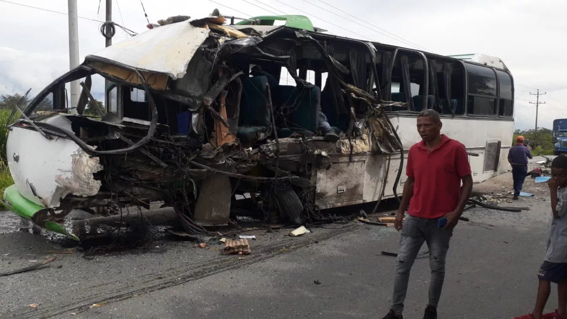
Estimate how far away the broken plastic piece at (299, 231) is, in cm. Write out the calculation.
Edges: (289, 234), (307, 228)
Real span ≈ 25.6 cm
Span in the image = √((307 − 289)² + (234 − 228)²) = 19 px
Focal length ≈ 460 px
Depth = focal length × real span ÷ span in the image = 460 × 25.6 ÷ 19 = 619.8 cm
